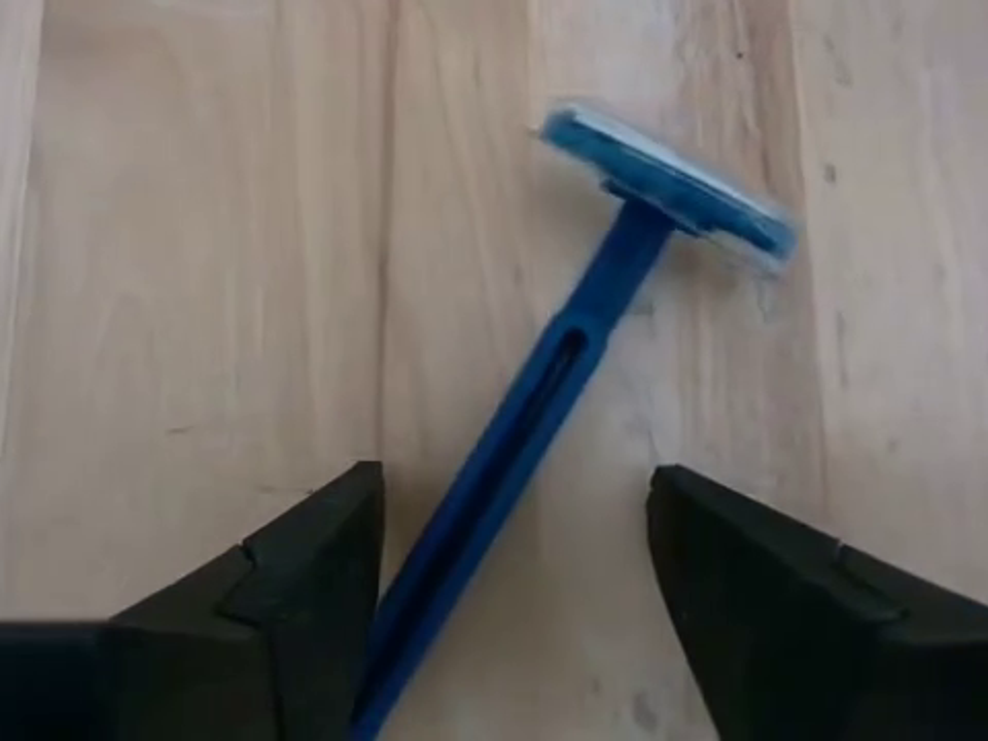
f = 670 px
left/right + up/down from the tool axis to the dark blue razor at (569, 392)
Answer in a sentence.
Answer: In the plane normal to the approach direction, the tool must move to align with the dark blue razor at (569, 392) by 0.9 cm to the right and 1.5 cm up.
